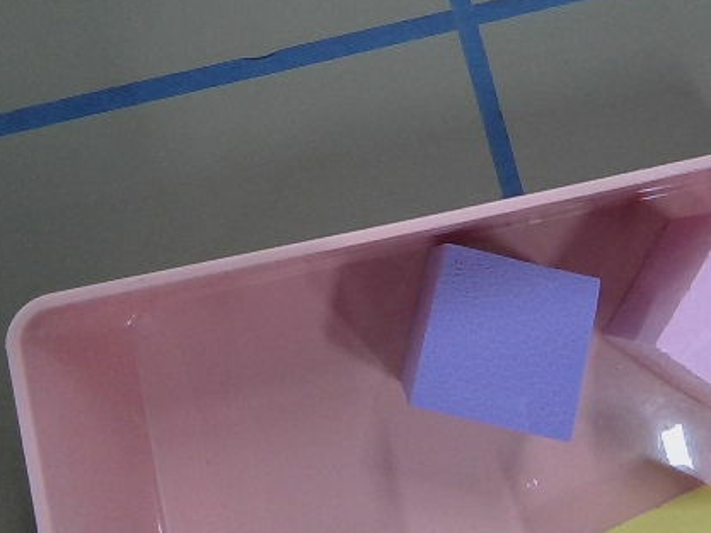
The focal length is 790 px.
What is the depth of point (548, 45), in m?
0.376
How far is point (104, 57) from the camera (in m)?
0.357
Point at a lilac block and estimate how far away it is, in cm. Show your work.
Position in the image: (503, 331)
Opposite edges: (418, 322), (584, 360)
Size in pixels = √((584 − 418)² + (360 − 322)²) = 170 px
Actual size ≈ 6.4 cm
Distance from the camera = focal length × actual size ÷ size in pixels = 790 × 6.4 ÷ 170 = 29.7 cm
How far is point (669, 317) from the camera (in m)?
0.303
